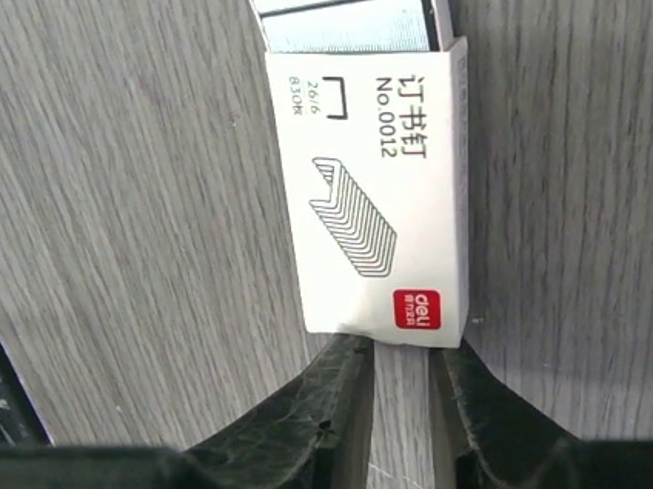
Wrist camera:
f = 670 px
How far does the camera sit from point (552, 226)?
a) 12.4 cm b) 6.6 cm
a) 12.4 cm
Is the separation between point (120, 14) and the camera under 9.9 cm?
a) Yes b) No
b) No
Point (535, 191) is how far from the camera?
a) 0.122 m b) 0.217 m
a) 0.122 m
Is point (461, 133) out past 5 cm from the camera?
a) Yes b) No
a) Yes
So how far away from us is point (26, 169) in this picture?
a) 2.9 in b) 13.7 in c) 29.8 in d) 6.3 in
d) 6.3 in
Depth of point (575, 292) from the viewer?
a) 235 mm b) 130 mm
b) 130 mm
